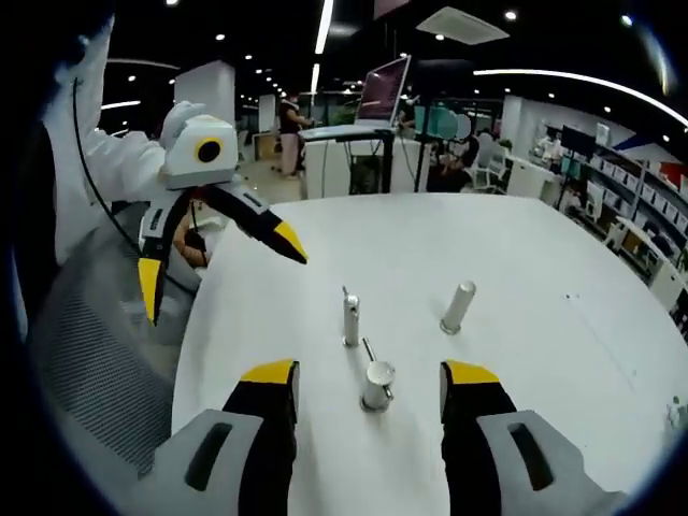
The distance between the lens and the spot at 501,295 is 29.0cm.
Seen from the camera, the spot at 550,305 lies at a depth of 26.4cm.
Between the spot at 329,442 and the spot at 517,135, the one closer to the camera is the spot at 329,442.
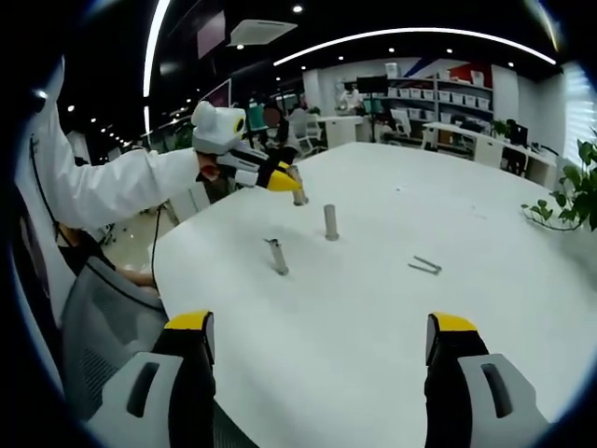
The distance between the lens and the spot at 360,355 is 18.5cm.
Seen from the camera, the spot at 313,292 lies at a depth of 27.1cm.
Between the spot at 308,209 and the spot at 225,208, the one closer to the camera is the spot at 308,209.
